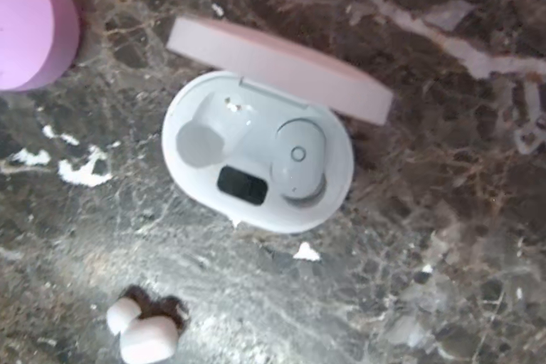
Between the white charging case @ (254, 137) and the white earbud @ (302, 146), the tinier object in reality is the white earbud.
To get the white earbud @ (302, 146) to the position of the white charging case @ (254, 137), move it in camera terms 0.5 inches to the left, 0.1 inches up and 0.4 inches forward.
